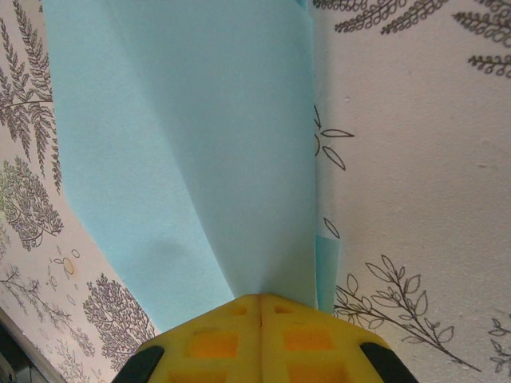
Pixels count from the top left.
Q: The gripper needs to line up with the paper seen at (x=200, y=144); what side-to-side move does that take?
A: 0.7 inches to the left
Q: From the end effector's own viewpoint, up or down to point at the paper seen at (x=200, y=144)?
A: up
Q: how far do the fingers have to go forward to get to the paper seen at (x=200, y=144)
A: around 0.6 inches
